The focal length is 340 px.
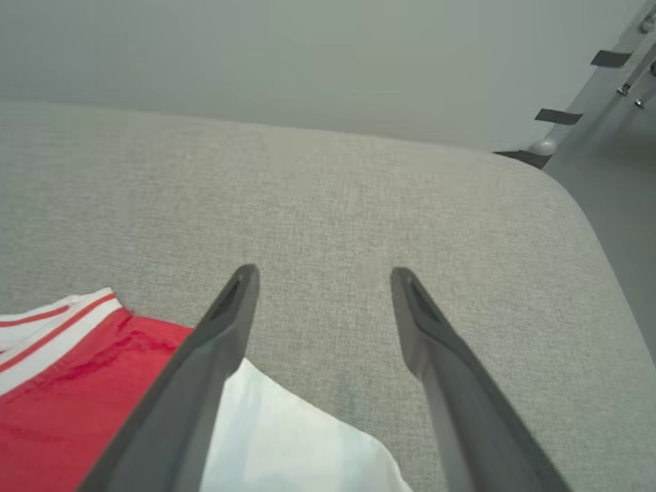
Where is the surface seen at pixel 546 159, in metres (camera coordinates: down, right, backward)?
(-0.141, 0.357, -0.557)

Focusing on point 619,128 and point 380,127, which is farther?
point 619,128

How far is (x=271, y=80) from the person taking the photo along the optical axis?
489mm

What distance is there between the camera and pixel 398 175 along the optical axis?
0.977 ft

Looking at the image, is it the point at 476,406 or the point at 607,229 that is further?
the point at 607,229

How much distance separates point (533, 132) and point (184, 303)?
0.566 metres

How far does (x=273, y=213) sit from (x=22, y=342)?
16.9 cm

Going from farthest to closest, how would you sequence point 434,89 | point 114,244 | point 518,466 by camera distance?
point 434,89 → point 114,244 → point 518,466

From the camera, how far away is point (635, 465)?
0.188 metres

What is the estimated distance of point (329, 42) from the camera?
43.9cm

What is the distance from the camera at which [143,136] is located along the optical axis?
296 mm

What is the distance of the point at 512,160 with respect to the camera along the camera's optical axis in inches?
13.98

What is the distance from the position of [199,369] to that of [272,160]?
244 mm

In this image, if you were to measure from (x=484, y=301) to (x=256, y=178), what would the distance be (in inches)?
7.66

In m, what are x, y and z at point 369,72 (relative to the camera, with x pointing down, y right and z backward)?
(-0.243, 0.058, -0.468)

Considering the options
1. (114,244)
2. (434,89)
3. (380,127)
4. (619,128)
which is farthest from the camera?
(619,128)

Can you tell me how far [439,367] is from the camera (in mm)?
75

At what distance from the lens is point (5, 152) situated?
0.260 metres

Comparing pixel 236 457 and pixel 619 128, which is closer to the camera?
pixel 236 457

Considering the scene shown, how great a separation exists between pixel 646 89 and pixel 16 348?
1.789 metres

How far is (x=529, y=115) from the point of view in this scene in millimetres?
506

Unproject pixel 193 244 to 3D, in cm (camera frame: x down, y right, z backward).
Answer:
(-0.1, -9.3, -22.7)

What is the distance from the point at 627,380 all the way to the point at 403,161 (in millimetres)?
228
